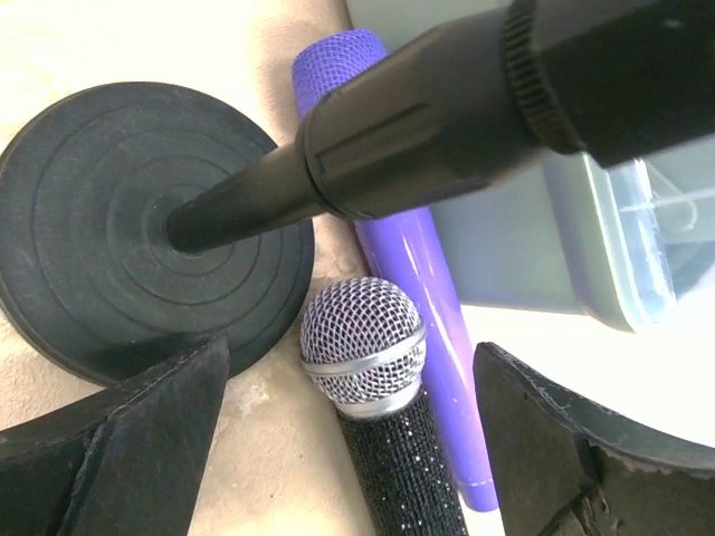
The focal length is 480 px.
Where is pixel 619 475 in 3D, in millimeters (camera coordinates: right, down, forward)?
(34, 27, 61)

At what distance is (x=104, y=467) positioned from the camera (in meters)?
0.080

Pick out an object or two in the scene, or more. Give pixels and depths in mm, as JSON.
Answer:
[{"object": "purple mic", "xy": [419, 290], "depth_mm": 204}, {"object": "black silver-headed mic", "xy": [363, 340], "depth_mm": 171}, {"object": "round-based mic support", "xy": [106, 222], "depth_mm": 149}]

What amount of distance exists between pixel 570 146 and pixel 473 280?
0.556ft

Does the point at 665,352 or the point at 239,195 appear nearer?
the point at 239,195

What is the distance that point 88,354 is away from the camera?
147 millimetres

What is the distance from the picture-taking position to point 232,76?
0.200m

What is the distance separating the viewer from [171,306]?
16.0cm

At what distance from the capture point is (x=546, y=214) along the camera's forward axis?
0.176m

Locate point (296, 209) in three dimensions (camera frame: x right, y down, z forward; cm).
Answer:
(-1.2, -1.2, 9.9)

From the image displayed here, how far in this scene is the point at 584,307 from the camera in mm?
178

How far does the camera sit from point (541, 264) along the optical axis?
186mm

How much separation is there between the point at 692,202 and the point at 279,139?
0.156 meters

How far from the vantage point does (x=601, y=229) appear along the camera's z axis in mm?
157

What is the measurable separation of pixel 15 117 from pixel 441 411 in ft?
0.629

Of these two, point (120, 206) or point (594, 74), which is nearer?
point (594, 74)

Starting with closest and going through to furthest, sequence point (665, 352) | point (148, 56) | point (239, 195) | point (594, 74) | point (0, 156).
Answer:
point (594, 74)
point (239, 195)
point (0, 156)
point (148, 56)
point (665, 352)

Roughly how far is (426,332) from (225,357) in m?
0.091
